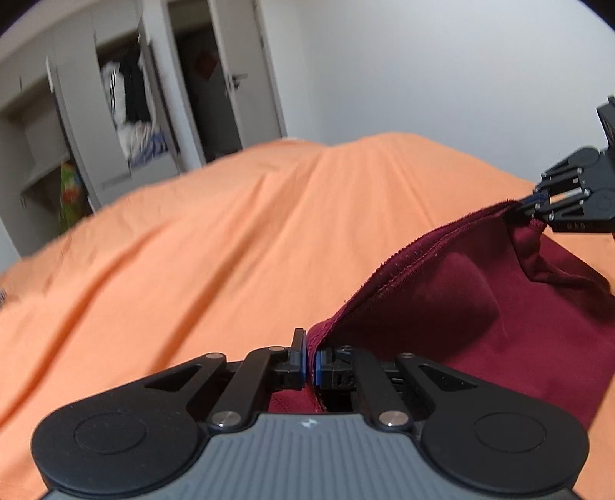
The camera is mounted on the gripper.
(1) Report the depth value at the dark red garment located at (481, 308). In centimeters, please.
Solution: 19.6 centimeters.
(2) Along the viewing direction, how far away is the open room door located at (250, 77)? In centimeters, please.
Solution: 184.6 centimeters.
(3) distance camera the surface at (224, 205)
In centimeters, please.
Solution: 49.6 centimeters.
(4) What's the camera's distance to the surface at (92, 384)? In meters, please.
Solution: 0.228 meters.
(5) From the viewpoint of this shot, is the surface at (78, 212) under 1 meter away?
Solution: No.
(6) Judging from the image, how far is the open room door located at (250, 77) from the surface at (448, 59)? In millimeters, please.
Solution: 1445 millimeters.
